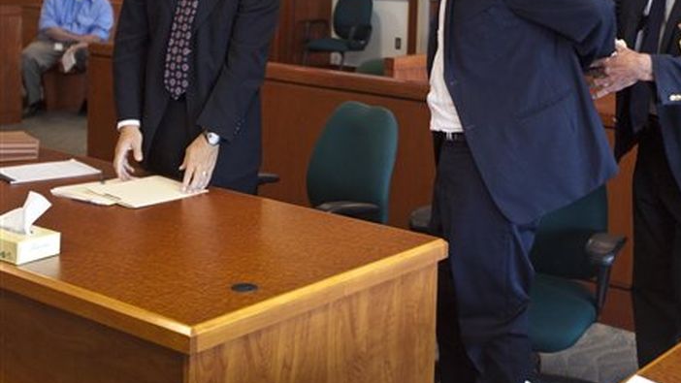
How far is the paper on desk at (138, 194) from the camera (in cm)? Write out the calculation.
Opposite edges: (70, 199), (205, 189)
Actual span ≈ 33.1 cm
Span in pixels = √((205 − 70)² + (199 − 189)²) = 135 px
Focal length ≈ 1140 px
Depth = focal length × actual span ÷ span in pixels = 1140 × 33.1 ÷ 135 = 279.5 cm
